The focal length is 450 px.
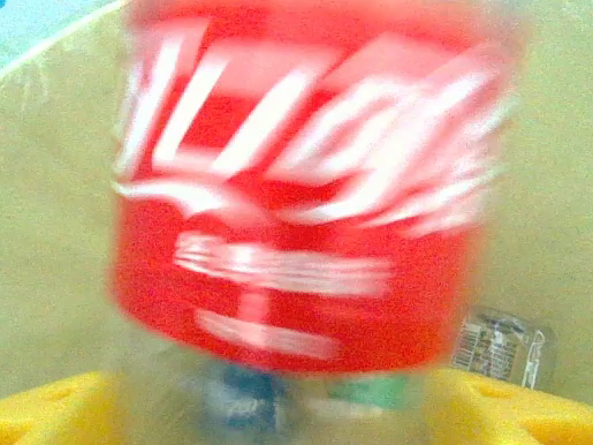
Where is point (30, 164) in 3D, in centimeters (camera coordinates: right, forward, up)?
(-7.3, 11.9, 1.6)

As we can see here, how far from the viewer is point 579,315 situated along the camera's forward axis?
0.655ft

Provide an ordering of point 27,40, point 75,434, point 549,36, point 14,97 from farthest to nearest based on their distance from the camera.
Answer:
point 27,40 > point 549,36 > point 14,97 > point 75,434

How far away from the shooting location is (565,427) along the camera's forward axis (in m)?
0.073

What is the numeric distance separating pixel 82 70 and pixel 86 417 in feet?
0.302

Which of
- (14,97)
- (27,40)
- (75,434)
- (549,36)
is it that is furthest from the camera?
(27,40)

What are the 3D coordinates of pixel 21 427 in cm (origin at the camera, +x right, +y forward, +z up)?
(-4.2, 6.6, -3.1)

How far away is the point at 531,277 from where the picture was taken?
0.682 feet

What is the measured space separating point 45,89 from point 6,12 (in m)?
0.125

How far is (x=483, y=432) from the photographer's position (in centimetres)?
7.3

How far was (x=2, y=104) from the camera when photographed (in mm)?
108

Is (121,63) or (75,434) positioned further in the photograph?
(121,63)

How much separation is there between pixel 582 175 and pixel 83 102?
0.171 m

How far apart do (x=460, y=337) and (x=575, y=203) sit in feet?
0.274

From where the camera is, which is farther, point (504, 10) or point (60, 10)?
point (60, 10)

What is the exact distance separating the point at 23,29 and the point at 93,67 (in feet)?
0.416

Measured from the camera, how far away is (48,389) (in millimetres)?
78

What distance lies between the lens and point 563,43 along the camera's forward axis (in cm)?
14.4

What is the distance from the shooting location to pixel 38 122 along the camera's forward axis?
0.383 feet

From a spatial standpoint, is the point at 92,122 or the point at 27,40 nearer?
the point at 92,122

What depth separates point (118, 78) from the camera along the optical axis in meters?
0.130

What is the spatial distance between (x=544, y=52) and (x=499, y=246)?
0.090 m

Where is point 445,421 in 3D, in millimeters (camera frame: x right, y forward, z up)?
(28, 87, -38)
